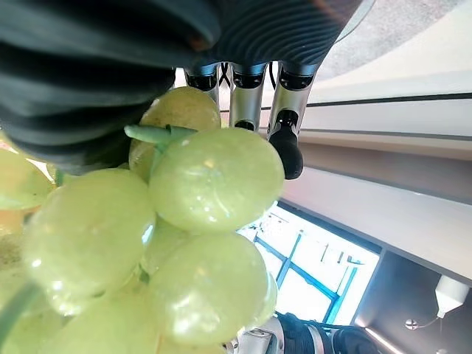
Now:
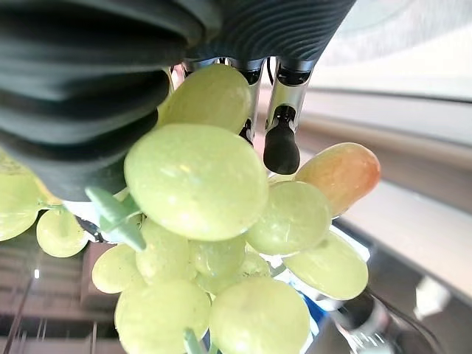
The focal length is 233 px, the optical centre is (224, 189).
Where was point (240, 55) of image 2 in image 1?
on the gripper
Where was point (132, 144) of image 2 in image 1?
moved
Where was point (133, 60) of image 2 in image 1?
on the gripper
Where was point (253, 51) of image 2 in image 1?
on the gripper
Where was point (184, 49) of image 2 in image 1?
on the gripper
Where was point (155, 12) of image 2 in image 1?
on the gripper
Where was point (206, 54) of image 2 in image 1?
on the gripper
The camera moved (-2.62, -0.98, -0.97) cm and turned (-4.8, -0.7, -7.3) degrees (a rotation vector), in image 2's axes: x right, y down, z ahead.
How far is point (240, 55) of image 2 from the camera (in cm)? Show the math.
In image 1: it moves with the camera, so can't triangulate
Depth ≈ 9.6 cm
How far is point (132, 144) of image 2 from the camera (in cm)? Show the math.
In image 1: it moved, so can't triangulate
Depth ≈ 6.5 cm
